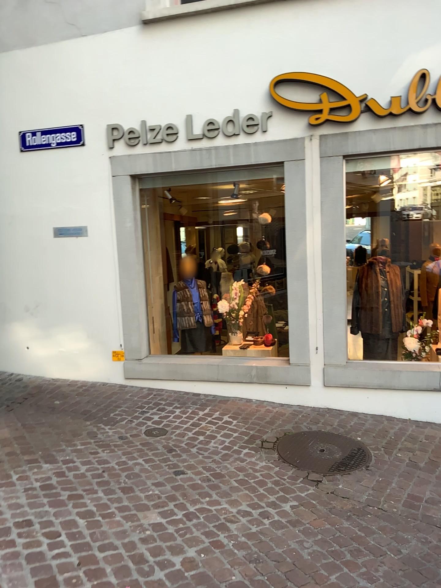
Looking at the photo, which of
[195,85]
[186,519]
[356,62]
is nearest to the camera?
[186,519]

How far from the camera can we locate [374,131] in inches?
167

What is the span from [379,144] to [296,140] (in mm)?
719

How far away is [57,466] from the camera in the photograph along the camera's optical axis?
3.23 meters

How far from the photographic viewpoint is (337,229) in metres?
4.46

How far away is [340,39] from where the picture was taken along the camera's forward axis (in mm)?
4230

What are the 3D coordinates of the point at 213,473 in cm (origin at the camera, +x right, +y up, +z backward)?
(-5, -122, -329)

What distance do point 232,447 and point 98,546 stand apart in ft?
4.97

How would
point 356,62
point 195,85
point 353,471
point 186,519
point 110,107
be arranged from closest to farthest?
point 186,519 → point 353,471 → point 356,62 → point 195,85 → point 110,107

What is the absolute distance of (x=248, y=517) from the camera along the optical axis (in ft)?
9.07

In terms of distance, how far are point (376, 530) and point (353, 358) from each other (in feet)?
7.30

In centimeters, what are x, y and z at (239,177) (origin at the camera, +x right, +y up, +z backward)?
(17, 113, -477)

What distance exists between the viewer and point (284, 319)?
491 cm

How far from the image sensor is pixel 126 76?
4816 millimetres

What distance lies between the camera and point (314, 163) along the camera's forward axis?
14.4ft

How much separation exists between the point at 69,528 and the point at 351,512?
1599mm

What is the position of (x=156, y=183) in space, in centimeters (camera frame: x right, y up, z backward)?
(-67, 111, -500)

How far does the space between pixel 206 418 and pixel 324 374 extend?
1.17 metres

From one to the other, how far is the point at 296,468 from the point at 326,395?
1.26 meters

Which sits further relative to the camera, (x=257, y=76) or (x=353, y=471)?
(x=257, y=76)

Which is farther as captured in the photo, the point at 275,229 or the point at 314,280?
the point at 275,229

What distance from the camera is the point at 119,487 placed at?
300cm

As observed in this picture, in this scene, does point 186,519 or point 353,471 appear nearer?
point 186,519
